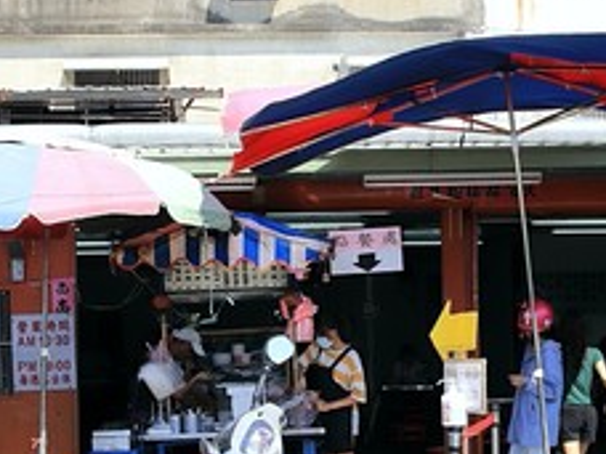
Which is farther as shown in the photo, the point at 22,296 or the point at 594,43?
the point at 22,296

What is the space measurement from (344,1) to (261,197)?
13507 millimetres

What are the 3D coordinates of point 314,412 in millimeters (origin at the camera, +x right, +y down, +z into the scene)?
(89, 1394, 10834)

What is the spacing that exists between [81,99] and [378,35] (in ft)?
31.3

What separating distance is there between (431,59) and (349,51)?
16.9 m

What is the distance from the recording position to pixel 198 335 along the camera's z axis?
39.5 ft

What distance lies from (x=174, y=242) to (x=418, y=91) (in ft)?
9.00

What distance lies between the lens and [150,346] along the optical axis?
39.4ft

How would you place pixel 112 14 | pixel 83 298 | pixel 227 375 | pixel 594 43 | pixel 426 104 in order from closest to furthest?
pixel 594 43
pixel 426 104
pixel 227 375
pixel 83 298
pixel 112 14

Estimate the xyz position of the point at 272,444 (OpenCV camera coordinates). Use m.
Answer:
(-0.13, 0.90, 5.99)

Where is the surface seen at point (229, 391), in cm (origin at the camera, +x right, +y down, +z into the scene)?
(-56, 127, 1113)

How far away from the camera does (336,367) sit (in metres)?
10.6

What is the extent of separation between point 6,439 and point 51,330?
1023 mm

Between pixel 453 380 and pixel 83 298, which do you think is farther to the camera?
pixel 83 298

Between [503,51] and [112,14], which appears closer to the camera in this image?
[503,51]

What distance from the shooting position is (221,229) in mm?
10476

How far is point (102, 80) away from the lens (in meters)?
24.8

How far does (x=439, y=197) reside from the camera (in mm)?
11988

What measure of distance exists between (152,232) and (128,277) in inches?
114

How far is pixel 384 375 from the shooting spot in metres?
18.2

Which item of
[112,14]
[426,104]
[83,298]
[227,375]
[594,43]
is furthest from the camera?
[112,14]

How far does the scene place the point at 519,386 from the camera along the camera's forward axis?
10.5 m

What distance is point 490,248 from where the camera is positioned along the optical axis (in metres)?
18.5
